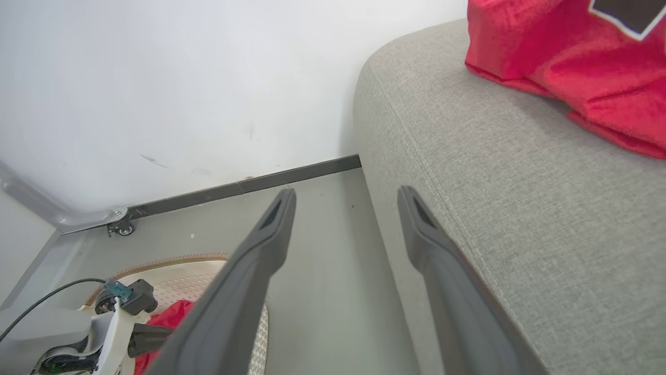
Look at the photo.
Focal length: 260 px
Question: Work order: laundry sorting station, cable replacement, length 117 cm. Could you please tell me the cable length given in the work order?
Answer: The work order gives a cable length of 117 cm.

Question: Based on this photo, what's the distance between the point near (182, 78) and the red jersey near (572, 68)?
Answer: Around 0.547 m.

Question: Taking 0.07 m as the threshold, is the spot at pixel (585, 32) beyond it from the camera?
Answer: yes

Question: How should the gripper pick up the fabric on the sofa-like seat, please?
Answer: Pinch a loose fold gently and lift slowly.

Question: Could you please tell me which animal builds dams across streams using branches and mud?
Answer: The beaver.

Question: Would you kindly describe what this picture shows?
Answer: A gripper with two dark jaws points toward a grey upholstered seat with red fabric on it, while a light woven basket holding more red fabric sits on the grey floor, partly hidden by another robotic device, near a white wall.

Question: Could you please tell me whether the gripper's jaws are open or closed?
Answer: The gripper's two jaws are open, with a gap between them.

Question: Is the red jersey near (572, 68) further away from the camera than the point near (182, 78)?
Answer: no

